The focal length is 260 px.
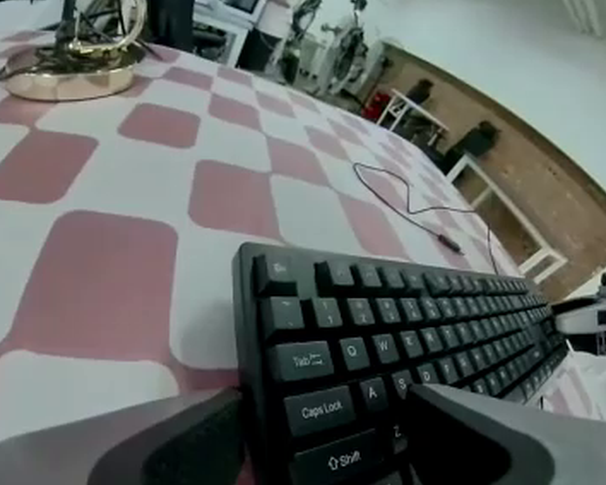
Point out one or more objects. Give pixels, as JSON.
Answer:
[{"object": "keyboard", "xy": [420, 323]}]

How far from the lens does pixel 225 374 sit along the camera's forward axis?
12.2 cm

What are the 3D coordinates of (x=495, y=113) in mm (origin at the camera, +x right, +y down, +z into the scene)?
(2562, -1804, 2825)

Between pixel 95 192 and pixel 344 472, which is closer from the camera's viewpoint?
pixel 344 472

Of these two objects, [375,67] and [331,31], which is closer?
[331,31]

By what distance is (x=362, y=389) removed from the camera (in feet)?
0.328

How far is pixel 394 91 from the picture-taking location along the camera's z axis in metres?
3.574

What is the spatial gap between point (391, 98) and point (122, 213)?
472.2 centimetres

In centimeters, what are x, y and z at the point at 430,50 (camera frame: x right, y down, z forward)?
(212.8, -340.4, 369.7)

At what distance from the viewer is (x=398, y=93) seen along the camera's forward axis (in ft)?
11.314

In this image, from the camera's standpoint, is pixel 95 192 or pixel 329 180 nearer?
pixel 95 192

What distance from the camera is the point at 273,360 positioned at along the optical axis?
0.098 meters

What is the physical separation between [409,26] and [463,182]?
349.9 centimetres

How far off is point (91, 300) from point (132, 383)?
0.159 feet

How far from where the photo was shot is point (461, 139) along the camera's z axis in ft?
10.510

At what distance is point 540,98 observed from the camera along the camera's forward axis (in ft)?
7.385

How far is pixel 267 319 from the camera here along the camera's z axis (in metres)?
0.105
